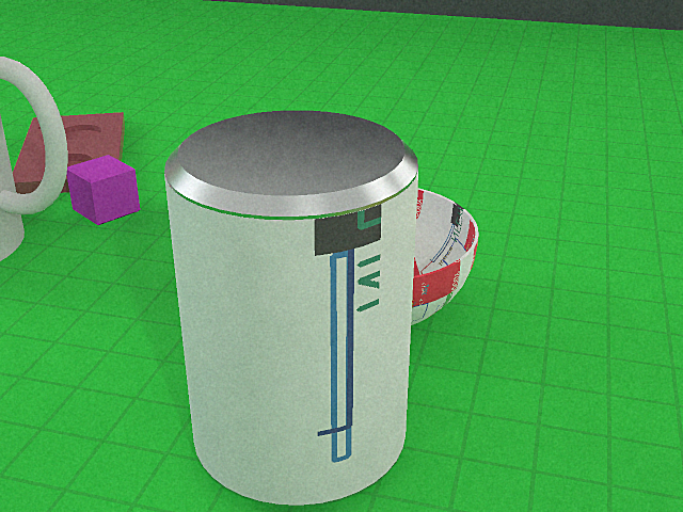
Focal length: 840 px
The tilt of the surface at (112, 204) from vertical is 0°.
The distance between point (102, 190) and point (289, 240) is 246 mm.
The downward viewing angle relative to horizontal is 29°.
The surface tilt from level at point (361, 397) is 90°.
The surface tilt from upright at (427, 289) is 6°.
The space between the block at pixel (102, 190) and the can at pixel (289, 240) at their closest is 162 mm.
